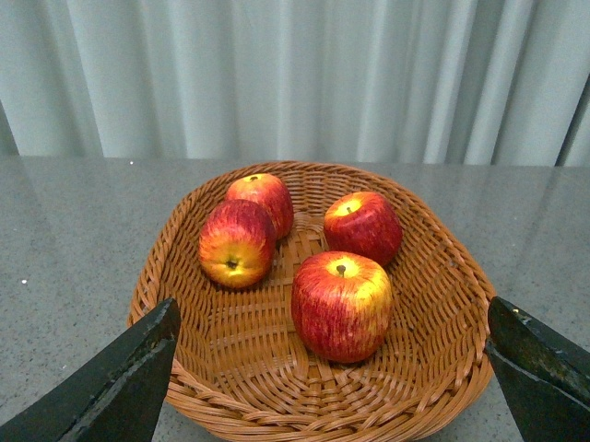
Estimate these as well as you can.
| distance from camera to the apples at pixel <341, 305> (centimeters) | 22.7 |
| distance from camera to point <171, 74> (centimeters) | 60.8 |
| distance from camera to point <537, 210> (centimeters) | 49.6 |
